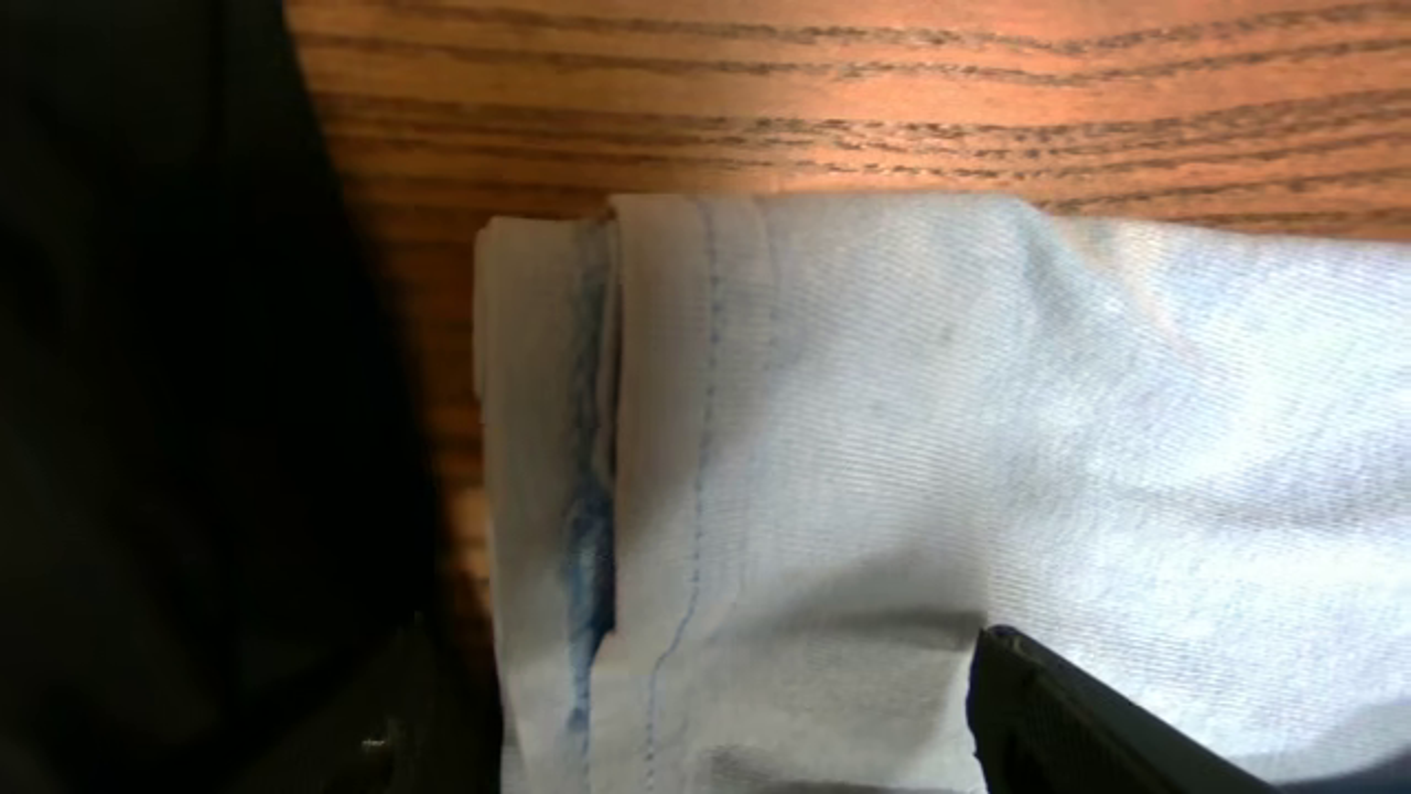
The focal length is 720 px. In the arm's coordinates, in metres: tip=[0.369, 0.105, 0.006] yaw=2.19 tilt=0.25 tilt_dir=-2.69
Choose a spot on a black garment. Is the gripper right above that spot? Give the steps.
Black garment: at (217, 492)
Going straight down, the gripper lands at: (699, 628)
Error right in the image ≈ -0.062 m
Error up in the image ≈ 0.021 m
Image right, in the arm's axes = (cos(yaw), sin(yaw)) = (cos(2.19), sin(2.19)) = (-0.580, 0.814)
Image up, in the arm's axes = (-sin(yaw), cos(yaw)) = (-0.814, -0.580)
Move = error right · image right + error up · image up = -0.062 · (-0.580, 0.814) + 0.021 · (-0.814, -0.580) = (0.019, -0.063) m
Goal = tip + move = (0.369, 0.105) + (0.019, -0.063) = (0.388, 0.042) m
Distance to move = √(0.019² + (-0.063)²) = 0.066 m
Lined up (within 0.02 m)? 0.066 ≥ 0.02, so no
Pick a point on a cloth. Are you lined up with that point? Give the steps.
Cloth: at (889, 420)
Going straight down, the gripper lands at: (699, 628)
Error right in the image ≈ 0.025 m
Error up in the image ≈ 0.030 m
Image right, in the arm's axes = (cos(yaw), sin(yaw)) = (cos(2.19), sin(2.19)) = (-0.580, 0.814)
Image up, in the arm's axes = (-sin(yaw), cos(yaw)) = (-0.814, -0.580)
Move = error right · image right + error up · image up = 0.025 · (-0.580, 0.814) + 0.030 · (-0.814, -0.580) = (-0.039, 0.003) m
Goal = tip + move = (0.369, 0.105) + (-0.039, 0.003) = (0.330, 0.108) m
Distance to move = √((-0.039)² + 0.003²) = 0.039 m
Lined up (within 0.02 m)? 0.039 ≥ 0.02, so no
